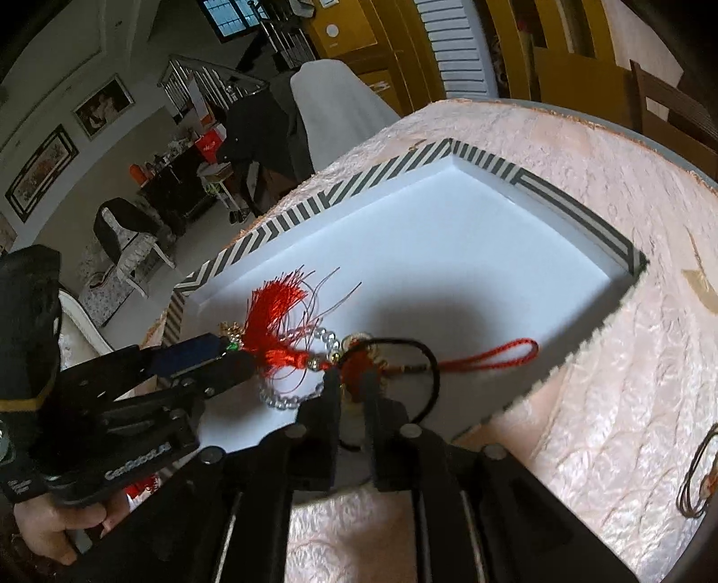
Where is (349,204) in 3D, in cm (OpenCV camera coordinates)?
(0.3, -9.9, 25.4)

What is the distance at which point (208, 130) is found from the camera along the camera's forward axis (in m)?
2.065

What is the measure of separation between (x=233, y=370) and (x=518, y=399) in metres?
0.156

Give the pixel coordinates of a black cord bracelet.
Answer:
(431, 359)

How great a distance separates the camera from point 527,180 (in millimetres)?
167

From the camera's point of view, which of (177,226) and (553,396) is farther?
(177,226)

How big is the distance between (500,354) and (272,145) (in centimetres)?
93.9

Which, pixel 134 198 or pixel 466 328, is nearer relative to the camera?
pixel 466 328

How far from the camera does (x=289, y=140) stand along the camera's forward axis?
0.764 meters

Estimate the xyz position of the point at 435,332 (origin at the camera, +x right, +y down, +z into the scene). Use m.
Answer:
(0.053, 0.015, 0.157)

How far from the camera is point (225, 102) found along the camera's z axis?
1855mm

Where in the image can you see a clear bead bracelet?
[283,402]

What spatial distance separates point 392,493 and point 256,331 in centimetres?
15.3

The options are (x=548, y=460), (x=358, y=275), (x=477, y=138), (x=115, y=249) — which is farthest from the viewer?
(x=115, y=249)

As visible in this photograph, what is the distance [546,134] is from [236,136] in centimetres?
90.4

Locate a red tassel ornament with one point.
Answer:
(274, 314)

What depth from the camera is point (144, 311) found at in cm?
207.2

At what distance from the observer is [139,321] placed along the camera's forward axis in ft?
6.573

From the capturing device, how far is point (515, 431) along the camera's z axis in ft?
0.356

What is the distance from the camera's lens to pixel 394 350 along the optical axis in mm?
159
